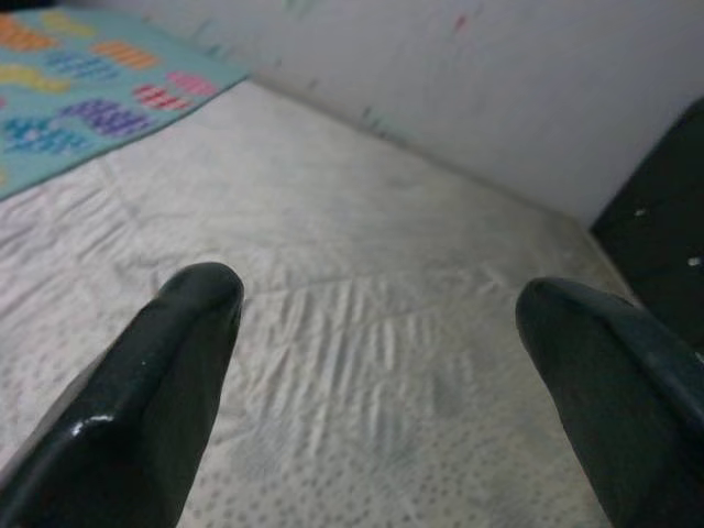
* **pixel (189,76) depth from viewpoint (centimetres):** 121.0
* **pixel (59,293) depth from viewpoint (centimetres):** 53.6
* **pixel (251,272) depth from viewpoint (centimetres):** 69.5
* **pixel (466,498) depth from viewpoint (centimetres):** 52.4
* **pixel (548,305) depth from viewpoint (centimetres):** 9.3
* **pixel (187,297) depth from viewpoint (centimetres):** 8.0
